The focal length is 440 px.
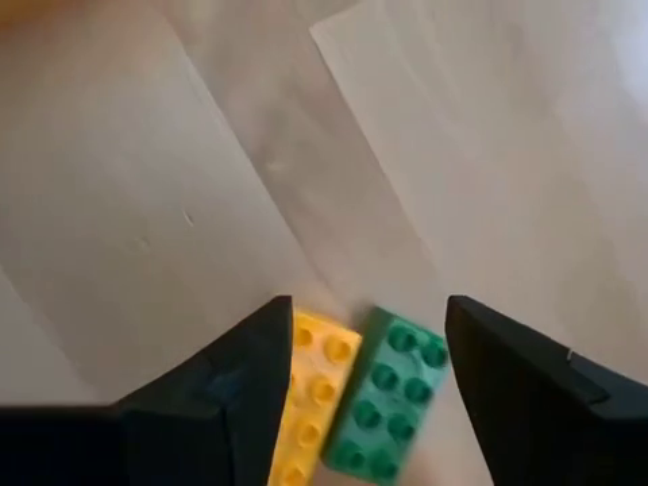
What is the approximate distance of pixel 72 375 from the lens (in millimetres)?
159

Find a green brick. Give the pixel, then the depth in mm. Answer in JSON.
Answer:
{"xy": [390, 392], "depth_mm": 169}

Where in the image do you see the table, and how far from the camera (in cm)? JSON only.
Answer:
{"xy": [105, 203], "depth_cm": 16.0}

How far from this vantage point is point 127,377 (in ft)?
0.54

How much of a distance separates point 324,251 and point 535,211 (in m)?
0.11

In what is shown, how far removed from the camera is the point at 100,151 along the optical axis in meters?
0.16

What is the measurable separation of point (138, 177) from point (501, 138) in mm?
158

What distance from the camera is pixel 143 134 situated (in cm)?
16.2

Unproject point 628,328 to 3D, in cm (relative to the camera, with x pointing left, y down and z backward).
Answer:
(-16.1, 4.5, -22.6)

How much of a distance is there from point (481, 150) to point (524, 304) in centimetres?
7.7

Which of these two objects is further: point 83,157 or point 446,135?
point 446,135

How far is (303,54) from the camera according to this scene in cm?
17.6

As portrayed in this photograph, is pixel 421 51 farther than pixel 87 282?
Yes

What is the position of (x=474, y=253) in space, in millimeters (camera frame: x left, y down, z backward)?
(-70, 5, -200)

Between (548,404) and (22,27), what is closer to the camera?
(548,404)

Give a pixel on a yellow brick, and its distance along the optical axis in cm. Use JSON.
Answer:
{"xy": [307, 392], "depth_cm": 16.0}

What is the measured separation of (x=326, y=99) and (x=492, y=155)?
8.2 cm

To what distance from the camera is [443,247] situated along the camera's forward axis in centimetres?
19.6

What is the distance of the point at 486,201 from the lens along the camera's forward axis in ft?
0.66

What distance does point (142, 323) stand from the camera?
0.539 feet
